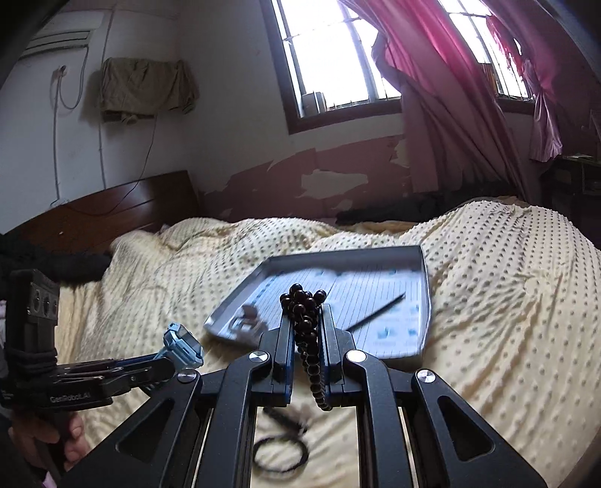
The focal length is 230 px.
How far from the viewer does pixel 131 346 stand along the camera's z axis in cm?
30.8

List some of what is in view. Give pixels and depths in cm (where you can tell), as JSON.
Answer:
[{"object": "black ring band", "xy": [280, 454]}, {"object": "wooden headboard", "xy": [105, 210], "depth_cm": 95.7}, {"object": "dark bead necklace", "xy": [302, 300]}]

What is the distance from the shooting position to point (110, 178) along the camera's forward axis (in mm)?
1003

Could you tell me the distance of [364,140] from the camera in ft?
3.47

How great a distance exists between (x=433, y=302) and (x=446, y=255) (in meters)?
0.12

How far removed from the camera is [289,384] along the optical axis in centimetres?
7.3

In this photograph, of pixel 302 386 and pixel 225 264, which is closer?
pixel 302 386

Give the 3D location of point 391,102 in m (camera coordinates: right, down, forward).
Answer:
(0.454, -0.764, 0.922)

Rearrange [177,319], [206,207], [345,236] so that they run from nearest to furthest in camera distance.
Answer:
[177,319], [345,236], [206,207]

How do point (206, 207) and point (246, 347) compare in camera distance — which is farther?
point (206, 207)

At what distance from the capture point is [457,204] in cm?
86.9

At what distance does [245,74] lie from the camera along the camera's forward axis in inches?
44.47

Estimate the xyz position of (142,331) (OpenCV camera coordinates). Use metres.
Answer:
(-0.309, 0.152, 0.352)

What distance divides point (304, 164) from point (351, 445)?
1278 mm

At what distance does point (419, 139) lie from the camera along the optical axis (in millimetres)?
892

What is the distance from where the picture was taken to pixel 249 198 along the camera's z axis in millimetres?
1465

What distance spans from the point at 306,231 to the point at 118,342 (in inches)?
22.91

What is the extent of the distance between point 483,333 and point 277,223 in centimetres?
61.4
